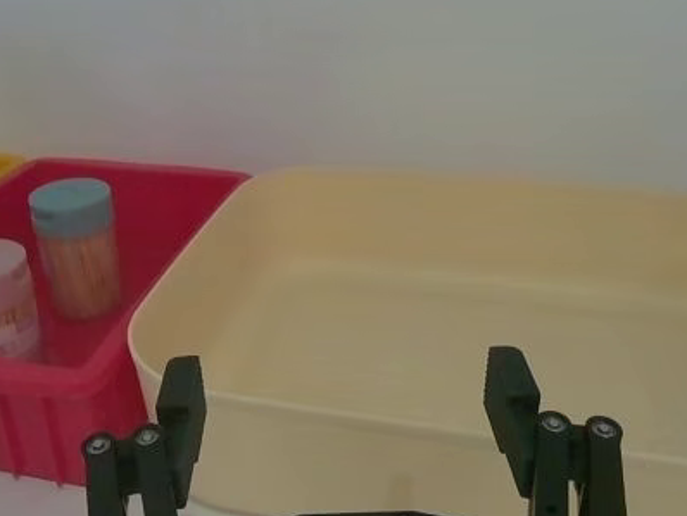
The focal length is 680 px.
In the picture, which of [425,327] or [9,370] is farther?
[425,327]

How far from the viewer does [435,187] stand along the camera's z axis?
17.51 inches

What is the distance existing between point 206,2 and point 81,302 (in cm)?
24.2

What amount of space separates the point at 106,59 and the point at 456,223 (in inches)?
12.18

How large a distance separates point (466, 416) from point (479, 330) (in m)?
0.073

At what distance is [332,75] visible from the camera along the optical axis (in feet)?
1.661

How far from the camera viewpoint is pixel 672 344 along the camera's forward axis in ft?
1.328

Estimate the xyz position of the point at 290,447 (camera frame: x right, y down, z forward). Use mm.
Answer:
(-19, 68, 248)

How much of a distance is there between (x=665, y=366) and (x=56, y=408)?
31.9 centimetres

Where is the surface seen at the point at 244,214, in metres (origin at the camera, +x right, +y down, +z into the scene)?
(-0.064, -0.028, 0.435)

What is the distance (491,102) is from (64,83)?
339 millimetres

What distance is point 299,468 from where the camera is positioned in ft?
0.833

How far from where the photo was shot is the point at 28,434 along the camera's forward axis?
1.016 feet

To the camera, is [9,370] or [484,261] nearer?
[9,370]

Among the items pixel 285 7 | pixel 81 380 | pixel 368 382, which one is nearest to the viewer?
pixel 81 380

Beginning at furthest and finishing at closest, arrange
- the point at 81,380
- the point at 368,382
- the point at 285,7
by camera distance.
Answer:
the point at 285,7 > the point at 368,382 > the point at 81,380

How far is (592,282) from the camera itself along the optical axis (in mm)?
443

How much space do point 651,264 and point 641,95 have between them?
4.52 inches

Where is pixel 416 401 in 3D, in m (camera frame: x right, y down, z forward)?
(0.039, 0.076, 0.369)

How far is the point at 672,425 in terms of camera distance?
352mm

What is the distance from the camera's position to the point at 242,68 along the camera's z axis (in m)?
0.520

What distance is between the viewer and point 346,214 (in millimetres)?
459

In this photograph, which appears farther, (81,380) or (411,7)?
(411,7)
